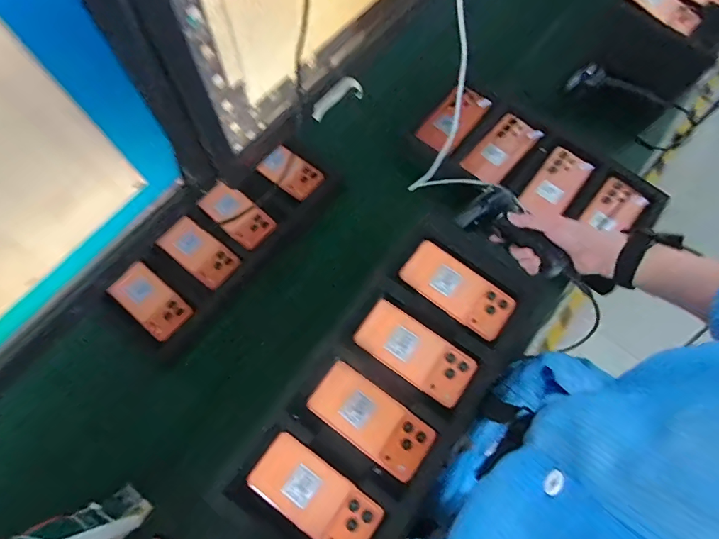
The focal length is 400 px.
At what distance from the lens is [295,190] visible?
789 millimetres

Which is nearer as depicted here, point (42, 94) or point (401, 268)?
point (42, 94)

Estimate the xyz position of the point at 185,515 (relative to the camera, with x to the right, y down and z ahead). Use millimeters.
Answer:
(-270, 382, 626)

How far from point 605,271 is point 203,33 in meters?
0.522

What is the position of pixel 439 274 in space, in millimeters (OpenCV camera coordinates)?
(119, 8, 599)

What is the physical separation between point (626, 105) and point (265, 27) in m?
0.834

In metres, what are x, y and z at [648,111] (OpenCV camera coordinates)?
(0.567, -0.310, 0.791)

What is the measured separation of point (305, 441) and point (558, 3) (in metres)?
0.978

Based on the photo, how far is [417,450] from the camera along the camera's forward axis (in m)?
0.520

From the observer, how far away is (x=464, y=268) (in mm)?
601

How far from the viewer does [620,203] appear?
73.2 centimetres

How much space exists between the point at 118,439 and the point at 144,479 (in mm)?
76

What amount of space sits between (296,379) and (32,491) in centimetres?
40.0

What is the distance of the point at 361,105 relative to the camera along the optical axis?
770mm

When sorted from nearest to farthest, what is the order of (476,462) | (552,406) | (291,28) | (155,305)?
(291,28)
(552,406)
(476,462)
(155,305)

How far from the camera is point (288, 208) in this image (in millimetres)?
777

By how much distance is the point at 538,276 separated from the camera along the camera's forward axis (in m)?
0.581

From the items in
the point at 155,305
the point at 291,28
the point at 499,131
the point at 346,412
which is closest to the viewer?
the point at 291,28

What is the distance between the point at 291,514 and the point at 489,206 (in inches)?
19.09

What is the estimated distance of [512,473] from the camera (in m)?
0.384

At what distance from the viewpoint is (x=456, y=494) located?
45.6 centimetres

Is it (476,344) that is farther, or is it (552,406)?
(476,344)

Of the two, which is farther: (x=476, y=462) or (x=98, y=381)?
(x=98, y=381)
